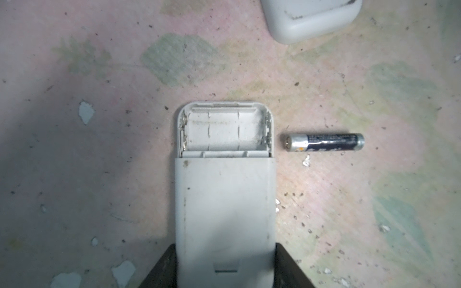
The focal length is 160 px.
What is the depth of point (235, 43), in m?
0.100
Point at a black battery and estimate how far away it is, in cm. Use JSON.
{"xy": [324, 142], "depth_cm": 9.1}
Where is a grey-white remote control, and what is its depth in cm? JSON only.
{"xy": [225, 199], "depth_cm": 8.6}
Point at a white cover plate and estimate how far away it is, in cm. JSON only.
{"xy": [311, 17], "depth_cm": 9.1}
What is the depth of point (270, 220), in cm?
8.7
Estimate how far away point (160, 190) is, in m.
0.099
